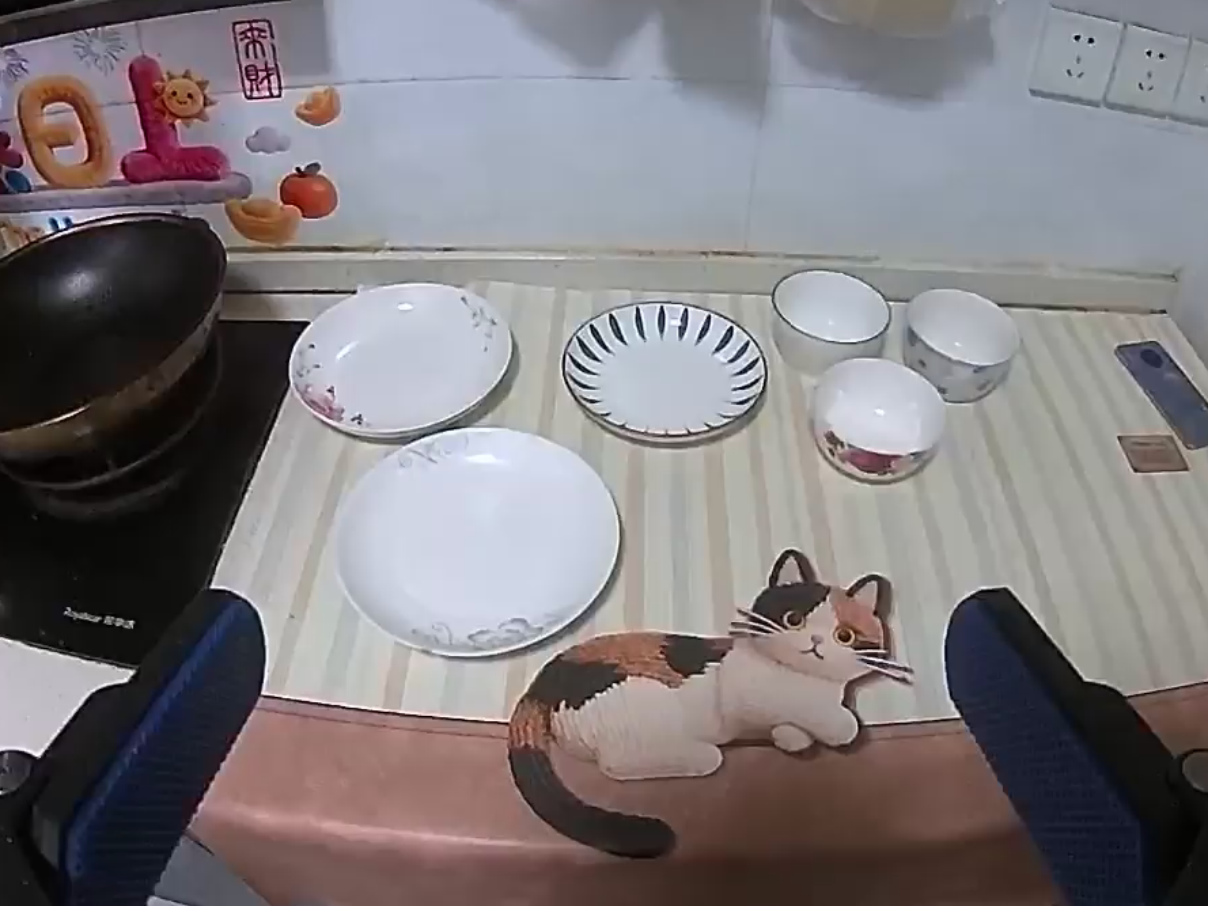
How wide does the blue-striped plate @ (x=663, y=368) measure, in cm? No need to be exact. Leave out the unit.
19
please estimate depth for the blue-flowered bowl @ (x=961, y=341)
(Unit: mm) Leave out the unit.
765
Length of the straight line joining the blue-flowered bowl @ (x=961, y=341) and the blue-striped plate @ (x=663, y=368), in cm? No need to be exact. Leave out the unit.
29
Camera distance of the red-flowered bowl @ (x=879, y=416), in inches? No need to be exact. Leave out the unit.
27
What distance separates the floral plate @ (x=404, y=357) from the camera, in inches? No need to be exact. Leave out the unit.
31
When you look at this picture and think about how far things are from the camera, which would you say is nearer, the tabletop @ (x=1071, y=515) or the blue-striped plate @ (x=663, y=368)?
tabletop
